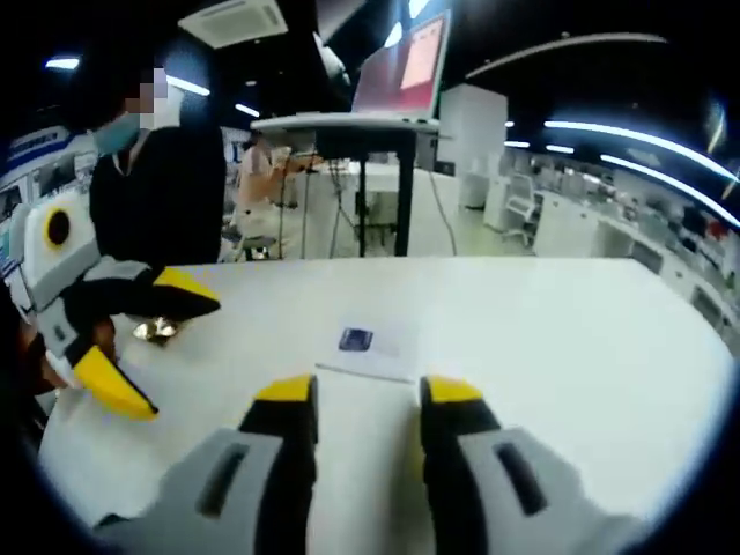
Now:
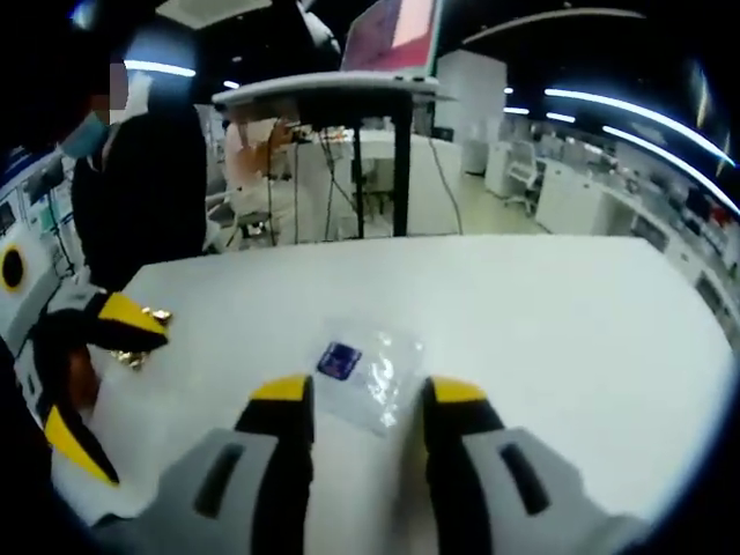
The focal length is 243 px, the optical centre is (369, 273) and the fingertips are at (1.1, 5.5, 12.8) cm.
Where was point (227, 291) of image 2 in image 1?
[248, 293]
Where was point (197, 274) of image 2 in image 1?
[218, 278]
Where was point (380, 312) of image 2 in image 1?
[384, 318]
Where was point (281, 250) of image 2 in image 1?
[298, 263]
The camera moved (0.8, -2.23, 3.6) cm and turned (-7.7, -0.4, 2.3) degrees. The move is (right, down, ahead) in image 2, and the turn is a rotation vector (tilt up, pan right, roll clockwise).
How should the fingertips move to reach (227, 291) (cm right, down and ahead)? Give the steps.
In image 1: (248, 293)
Lens distortion: large, but it has little effect on this depth
Corrected for the turn = (248, 293) rotated by (7.7, 0.4, -2.3) degrees = (251, 265)
Shift in y = 265 - 291 = -26 px
Pixels from centre = 265 - 273 = -8 px
Depth = (focal length × move down - pixels from centre × move ahead) / shift = (243 × (-2.23) - (-8) × 3.6) / (-26) = (-541.89 - (-28.8)) / (-26) = -513.09 / (-26) = 19.7 cm
Right of the camera ≈ -13.1 cm
Down from the camera ≈ 1.7 cm
From the fingertips = (right, down, depth) - fingertips = (-13.1, 1.7, 19.7) - (1.1, 5.5, 12.8) = (-14.2, -3.8, 6.9) cm
Would closing now pinch that exact spot? no
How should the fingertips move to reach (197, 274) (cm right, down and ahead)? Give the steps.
In image 1: (218, 278)
Lens distortion: too large to triangulate
Estimated depth ≈ 21.3 cm
Right of the camera ≈ -18.4 cm
Down from the camera ≈ 0.1 cm
From the fingertips = (right, down, depth) - fingertips = (-18.4, 0.1, 21.3) - (1.1, 5.5, 12.8) = (-19.5, -5.4, 8.5) cm
Would closing now pinch that exact spot? no
